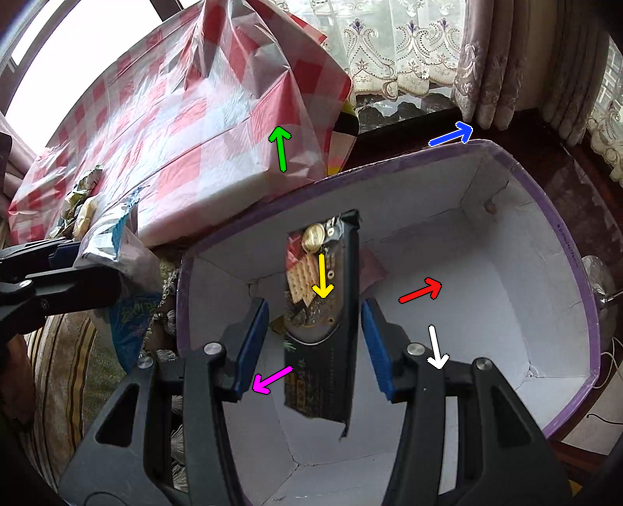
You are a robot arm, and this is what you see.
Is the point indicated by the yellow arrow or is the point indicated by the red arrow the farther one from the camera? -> Ranking the point indicated by the yellow arrow and the point indicated by the red arrow by depth, the farther comes out as the point indicated by the red arrow.
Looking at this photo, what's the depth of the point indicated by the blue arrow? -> The camera depth at the point indicated by the blue arrow is 844 mm.
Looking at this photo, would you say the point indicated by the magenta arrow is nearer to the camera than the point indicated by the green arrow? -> No.
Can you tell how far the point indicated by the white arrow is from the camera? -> In this image, the depth of the point indicated by the white arrow is roughly 65 mm.
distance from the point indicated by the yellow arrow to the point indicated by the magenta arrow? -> A string stretched from the point indicated by the yellow arrow to the point indicated by the magenta arrow would measure 172 mm.
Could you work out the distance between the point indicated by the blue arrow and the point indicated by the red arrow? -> Measured in 3D, the distance from the point indicated by the blue arrow to the point indicated by the red arrow is 1014 mm.
